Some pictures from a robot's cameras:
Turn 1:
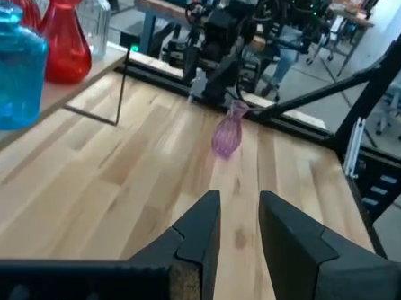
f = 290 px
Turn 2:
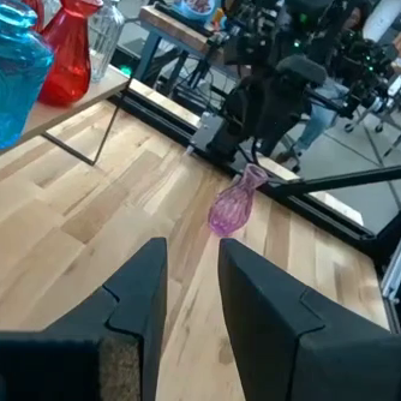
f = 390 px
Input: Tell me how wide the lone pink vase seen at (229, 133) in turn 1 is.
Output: Around 4.8 cm, I'd say.
